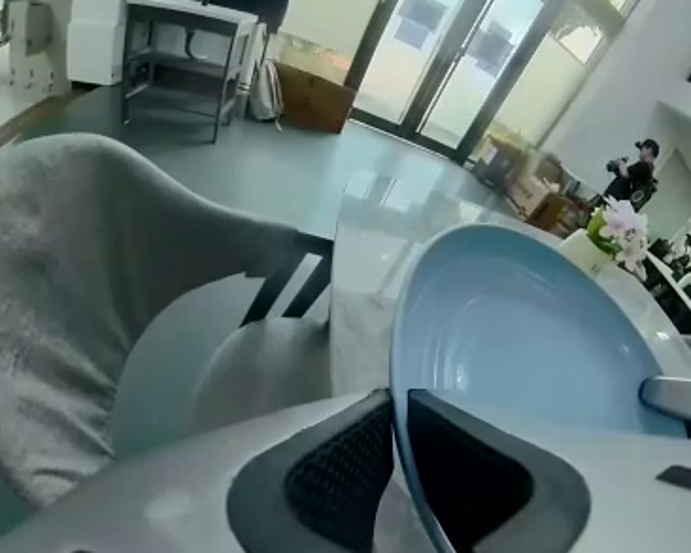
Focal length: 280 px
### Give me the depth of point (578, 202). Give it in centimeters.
264.3 cm.

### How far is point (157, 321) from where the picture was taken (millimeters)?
882 mm.

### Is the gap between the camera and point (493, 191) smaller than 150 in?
Yes.

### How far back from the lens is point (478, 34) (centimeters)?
208.7 cm.

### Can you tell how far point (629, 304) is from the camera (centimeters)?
51.9 cm.

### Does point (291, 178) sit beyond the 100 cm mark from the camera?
Yes.

